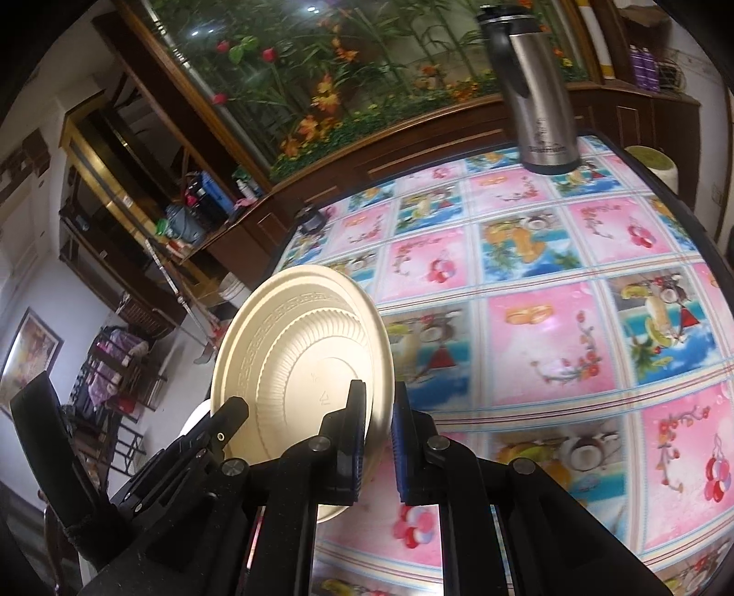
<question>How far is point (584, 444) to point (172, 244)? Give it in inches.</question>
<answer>Around 92.0 in</answer>
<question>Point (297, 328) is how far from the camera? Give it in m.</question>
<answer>Around 0.194 m</answer>
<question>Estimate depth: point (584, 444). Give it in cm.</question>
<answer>Around 16.5 cm</answer>
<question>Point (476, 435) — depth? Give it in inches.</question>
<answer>Around 8.7 in</answer>
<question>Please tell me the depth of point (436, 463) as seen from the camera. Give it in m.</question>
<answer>Around 0.072 m</answer>
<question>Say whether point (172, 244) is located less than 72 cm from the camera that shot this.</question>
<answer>No</answer>
